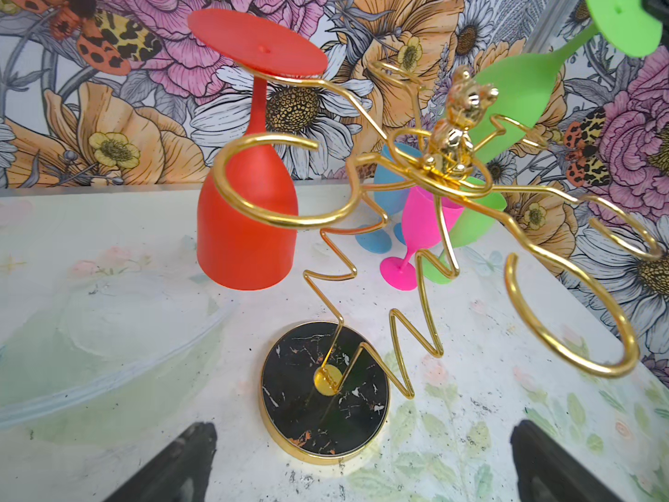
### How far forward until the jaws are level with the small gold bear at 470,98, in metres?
Depth-wise, along the approach, the small gold bear at 470,98 lies in front of the fingers by 0.110 m.

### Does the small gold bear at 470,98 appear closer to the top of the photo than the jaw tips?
Yes.

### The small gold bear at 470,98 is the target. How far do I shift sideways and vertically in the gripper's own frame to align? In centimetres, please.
The in-plane displacement from the gripper axis to the small gold bear at 470,98 amounts to 5.6 cm to the right and 8.8 cm up.

